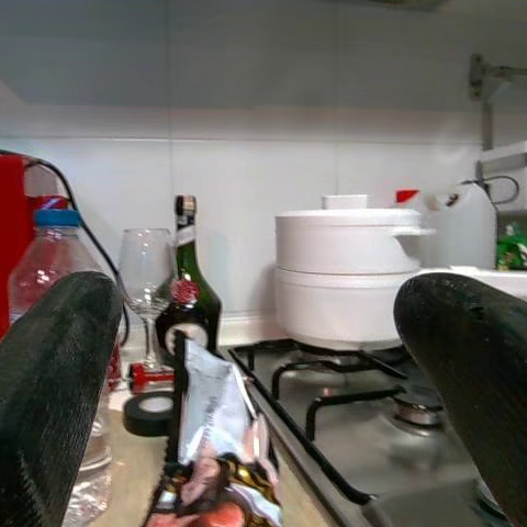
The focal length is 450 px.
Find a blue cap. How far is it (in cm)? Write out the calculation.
Pixel: (46, 216)
Opposite edges: (33, 218), (79, 218)
Size in pixels = 79 - 33 = 46 px
True size ≈ 3.0 cm
Distance = focal length × true size / size in pixels = 450 × 3.0 / 46 = 29.3 cm
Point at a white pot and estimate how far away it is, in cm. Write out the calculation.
Pixel: (334, 312)
Opposite edges: (343, 349), (345, 276)
Size in pixels = √((345 - 343)² + (349 - 276)²) = 73 px
True size ≈ 8.9 cm
Distance = focal length × true size / size in pixels = 450 × 8.9 / 73 = 54.9 cm
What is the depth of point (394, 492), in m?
0.314
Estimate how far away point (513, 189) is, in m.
0.753
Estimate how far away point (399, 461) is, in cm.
35.8
